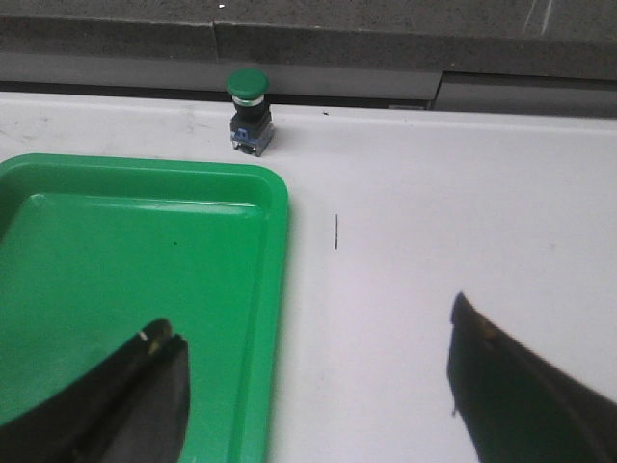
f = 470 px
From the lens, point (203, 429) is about 12.2 inches away.
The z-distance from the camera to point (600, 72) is 17.9 inches.
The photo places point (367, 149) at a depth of 18.8 inches.
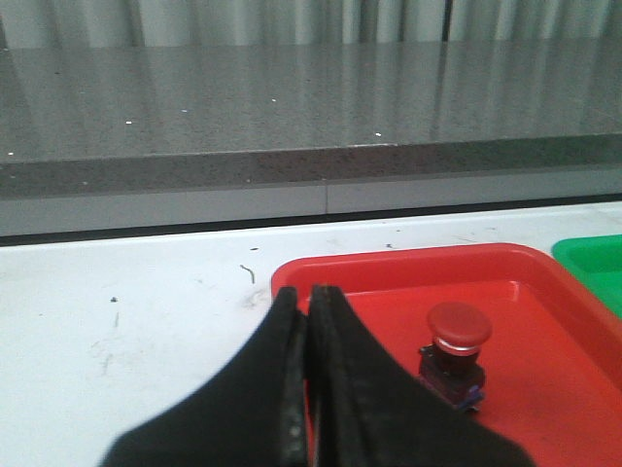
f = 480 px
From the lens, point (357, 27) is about 43.0 inches away.
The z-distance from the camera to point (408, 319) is 16.1 inches.
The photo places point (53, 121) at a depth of 23.4 inches.
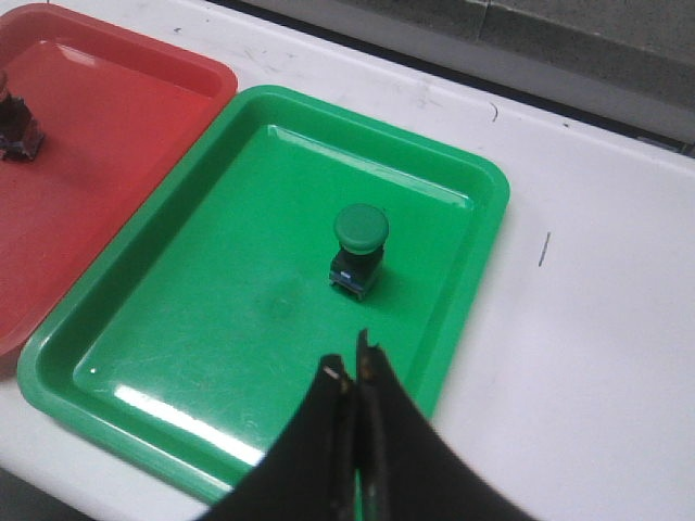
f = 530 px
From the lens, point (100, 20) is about 23.0 inches away.
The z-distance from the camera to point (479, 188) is 18.1 inches.
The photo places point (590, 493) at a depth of 13.6 inches.
